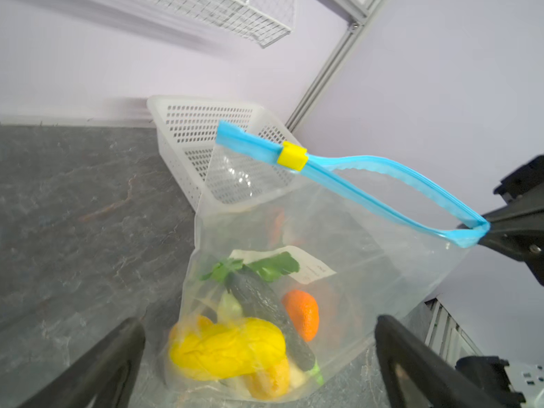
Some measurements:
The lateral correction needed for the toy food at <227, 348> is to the left.
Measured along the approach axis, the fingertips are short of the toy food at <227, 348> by 0.09 m.
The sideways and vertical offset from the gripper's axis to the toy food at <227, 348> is 0.03 m to the left and 0.15 m down.
